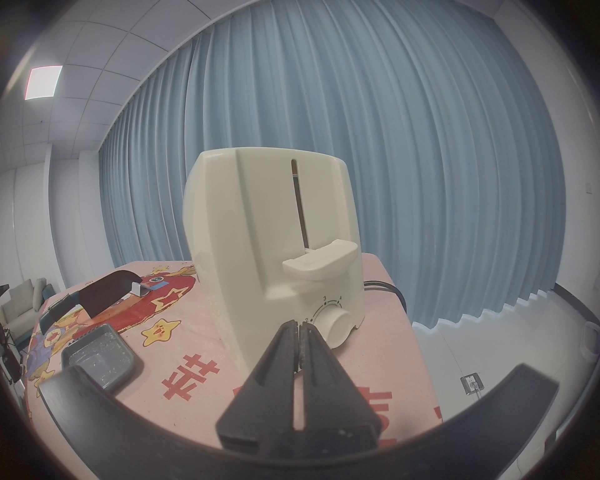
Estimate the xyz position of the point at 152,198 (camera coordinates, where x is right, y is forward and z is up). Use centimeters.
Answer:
(-141.8, 121.4, 40.3)

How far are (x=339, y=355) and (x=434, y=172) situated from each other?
973 mm

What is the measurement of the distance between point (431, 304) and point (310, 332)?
3.849 ft

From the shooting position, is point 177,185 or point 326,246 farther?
point 177,185

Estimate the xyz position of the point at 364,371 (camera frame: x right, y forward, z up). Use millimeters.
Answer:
(50, 100, -102)

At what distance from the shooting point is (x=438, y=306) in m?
0.788

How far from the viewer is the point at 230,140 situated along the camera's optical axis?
2.877 feet

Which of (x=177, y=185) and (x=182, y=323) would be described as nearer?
(x=182, y=323)

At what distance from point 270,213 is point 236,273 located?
0.036 metres

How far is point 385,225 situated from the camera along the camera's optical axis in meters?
0.792

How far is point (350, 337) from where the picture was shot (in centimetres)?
13.7

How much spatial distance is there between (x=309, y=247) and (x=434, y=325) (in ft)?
4.229

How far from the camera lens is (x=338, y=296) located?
0.379 ft

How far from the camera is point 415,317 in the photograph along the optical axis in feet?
2.840

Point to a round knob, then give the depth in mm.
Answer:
[331,324], 96 mm

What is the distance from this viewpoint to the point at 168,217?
1.184 metres

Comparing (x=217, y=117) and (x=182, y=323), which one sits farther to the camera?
(x=217, y=117)

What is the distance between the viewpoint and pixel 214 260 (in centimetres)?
7.1
